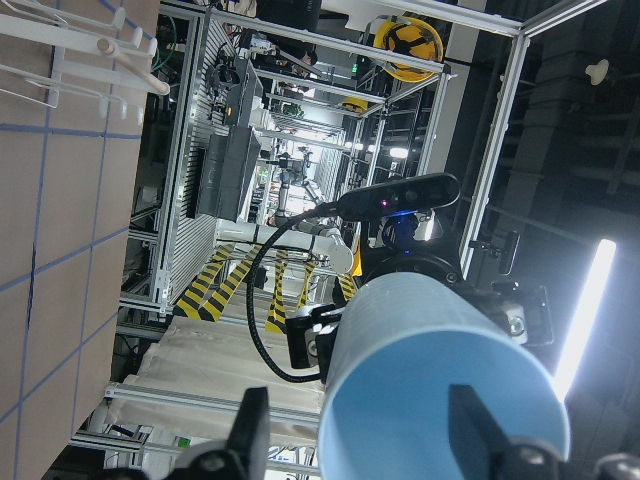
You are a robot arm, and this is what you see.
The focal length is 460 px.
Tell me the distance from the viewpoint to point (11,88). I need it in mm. around 621 millimetres
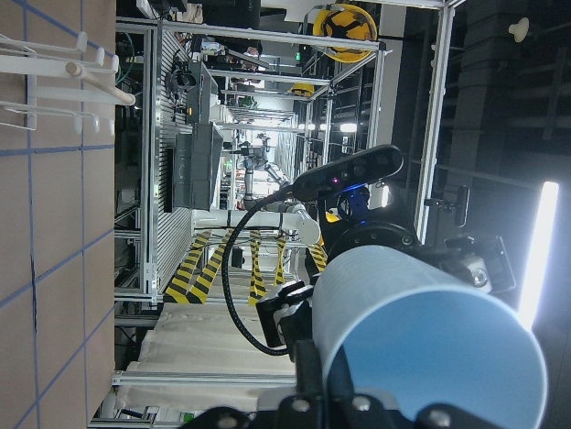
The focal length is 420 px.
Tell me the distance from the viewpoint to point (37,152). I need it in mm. around 761 millimetres
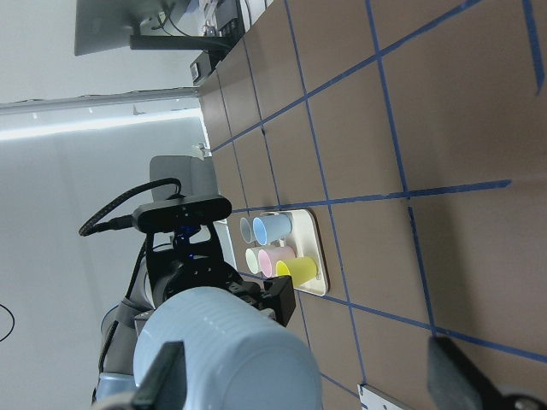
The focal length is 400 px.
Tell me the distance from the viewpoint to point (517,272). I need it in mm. around 529 millimetres
